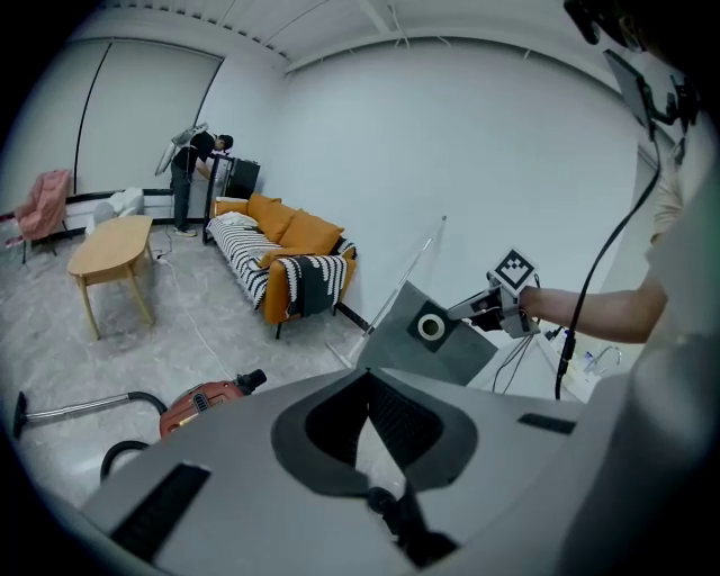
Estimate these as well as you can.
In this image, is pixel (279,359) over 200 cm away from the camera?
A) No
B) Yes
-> A
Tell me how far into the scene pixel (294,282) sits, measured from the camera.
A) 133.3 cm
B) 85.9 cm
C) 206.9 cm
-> B
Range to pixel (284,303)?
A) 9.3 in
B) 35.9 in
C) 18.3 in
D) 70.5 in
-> B
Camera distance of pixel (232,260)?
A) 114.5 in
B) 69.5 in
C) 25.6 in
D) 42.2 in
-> D
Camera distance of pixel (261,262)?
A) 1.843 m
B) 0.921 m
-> B
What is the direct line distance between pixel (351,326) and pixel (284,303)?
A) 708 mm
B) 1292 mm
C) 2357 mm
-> A
